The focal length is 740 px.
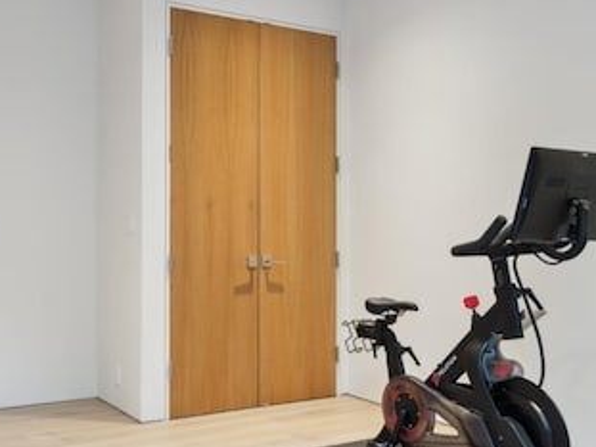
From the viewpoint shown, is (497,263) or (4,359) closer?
(497,263)

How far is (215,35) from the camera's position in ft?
14.9

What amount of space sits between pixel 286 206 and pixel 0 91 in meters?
1.94

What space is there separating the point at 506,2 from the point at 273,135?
1575mm

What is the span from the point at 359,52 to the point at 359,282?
154 centimetres

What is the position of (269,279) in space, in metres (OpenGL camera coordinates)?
(-0.19, -0.36, -4.73)

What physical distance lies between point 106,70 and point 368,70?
1712mm

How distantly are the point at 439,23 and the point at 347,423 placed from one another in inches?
93.9

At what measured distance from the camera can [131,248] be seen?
436 centimetres

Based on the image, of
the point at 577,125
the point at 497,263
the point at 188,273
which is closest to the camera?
the point at 497,263

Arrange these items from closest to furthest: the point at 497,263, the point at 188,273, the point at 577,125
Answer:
1. the point at 497,263
2. the point at 577,125
3. the point at 188,273

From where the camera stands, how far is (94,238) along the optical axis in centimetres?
486

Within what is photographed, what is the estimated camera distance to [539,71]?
383 centimetres

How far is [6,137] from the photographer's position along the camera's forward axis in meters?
4.54

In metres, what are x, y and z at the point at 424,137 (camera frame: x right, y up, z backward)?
(0.74, 0.51, -4.48)

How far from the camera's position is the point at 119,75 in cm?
455

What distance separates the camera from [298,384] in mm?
4842

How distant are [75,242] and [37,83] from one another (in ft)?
3.44

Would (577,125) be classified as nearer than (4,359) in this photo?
Yes

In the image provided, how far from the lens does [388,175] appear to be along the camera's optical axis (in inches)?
187

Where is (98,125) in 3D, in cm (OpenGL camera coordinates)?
(-133, 65, -485)

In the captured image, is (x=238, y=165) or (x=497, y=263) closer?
(x=497, y=263)

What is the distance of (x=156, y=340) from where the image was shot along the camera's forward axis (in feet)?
14.0
